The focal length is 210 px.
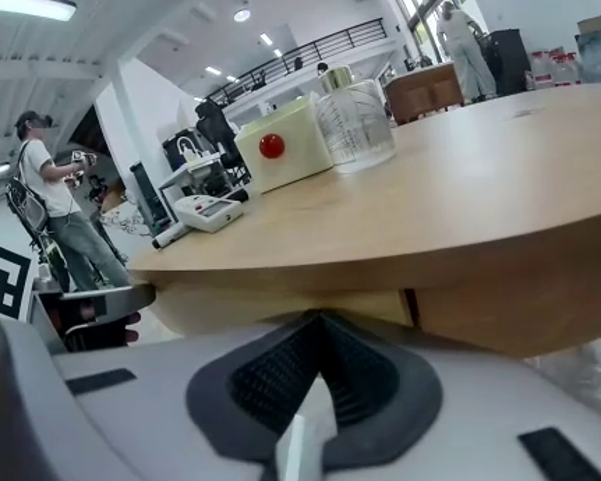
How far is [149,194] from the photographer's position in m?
2.710

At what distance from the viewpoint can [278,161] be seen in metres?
0.243

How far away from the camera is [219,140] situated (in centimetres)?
224.3

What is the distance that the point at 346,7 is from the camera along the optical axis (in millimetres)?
4330

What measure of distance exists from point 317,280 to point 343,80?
0.164 metres

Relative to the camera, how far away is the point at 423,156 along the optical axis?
13.5 centimetres

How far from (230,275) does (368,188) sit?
9.3 centimetres

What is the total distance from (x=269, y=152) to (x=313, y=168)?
0.178 ft

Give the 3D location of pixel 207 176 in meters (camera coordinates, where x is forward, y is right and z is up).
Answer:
(2.089, -1.009, 0.654)

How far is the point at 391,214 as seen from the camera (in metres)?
0.084

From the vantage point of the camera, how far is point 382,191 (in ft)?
0.356

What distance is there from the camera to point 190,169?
1.767 meters

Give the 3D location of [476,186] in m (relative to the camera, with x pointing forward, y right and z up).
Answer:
(0.070, 0.075, 0.021)

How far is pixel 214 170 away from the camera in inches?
83.24

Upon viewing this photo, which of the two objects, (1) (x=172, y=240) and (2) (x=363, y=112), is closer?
(2) (x=363, y=112)

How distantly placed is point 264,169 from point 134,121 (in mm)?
2903

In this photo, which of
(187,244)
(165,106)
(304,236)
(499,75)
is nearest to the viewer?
(304,236)

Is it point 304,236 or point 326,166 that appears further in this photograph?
point 326,166

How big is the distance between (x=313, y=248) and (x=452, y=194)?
0.211 feet

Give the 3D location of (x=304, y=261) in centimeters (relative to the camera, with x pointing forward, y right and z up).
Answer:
(8.3, 0.2, -0.8)

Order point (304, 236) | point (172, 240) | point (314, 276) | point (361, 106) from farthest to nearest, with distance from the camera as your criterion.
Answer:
point (172, 240), point (361, 106), point (304, 236), point (314, 276)

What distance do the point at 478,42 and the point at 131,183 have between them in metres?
5.339

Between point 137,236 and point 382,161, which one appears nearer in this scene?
point 382,161
